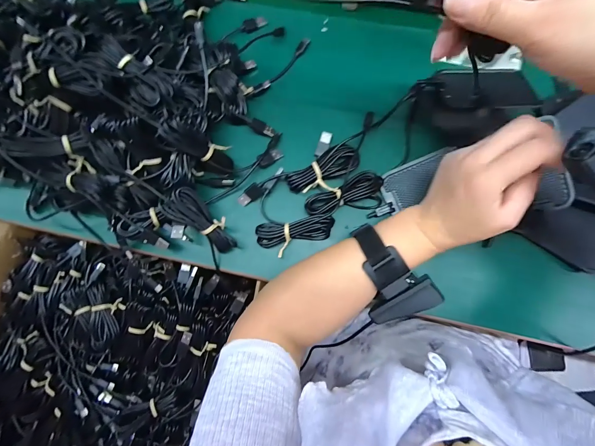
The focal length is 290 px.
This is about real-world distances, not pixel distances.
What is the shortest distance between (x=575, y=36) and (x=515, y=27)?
0.097ft

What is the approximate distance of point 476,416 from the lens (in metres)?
0.223

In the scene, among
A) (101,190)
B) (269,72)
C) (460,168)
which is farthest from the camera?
(269,72)

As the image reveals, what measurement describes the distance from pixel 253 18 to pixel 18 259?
1.589ft

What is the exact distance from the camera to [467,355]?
0.946 feet

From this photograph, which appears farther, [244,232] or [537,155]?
[244,232]

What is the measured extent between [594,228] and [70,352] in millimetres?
669

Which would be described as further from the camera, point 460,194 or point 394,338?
point 394,338

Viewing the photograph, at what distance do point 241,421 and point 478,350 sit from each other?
34.0 cm

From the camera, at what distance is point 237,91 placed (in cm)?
34.0

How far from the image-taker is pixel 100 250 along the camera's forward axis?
0.418m

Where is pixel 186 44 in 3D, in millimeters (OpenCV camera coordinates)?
(-126, -202, 334)

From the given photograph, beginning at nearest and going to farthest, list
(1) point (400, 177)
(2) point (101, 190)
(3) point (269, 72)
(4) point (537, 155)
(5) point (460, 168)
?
(4) point (537, 155)
(5) point (460, 168)
(2) point (101, 190)
(1) point (400, 177)
(3) point (269, 72)

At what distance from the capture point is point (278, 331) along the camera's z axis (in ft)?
0.893

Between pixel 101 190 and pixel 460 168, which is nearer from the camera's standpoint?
pixel 460 168

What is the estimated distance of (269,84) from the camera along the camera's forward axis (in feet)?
1.219

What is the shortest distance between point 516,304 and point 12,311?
2.494ft

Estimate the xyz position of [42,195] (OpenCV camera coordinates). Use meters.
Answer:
(-0.306, -0.034, 0.353)

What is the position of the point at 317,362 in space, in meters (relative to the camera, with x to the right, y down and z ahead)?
(0.031, 0.210, 0.442)

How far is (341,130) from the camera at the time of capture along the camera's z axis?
0.436 m

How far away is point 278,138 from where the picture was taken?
35.8 cm

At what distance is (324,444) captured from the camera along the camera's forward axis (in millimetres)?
202

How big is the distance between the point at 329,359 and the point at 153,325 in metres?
0.249
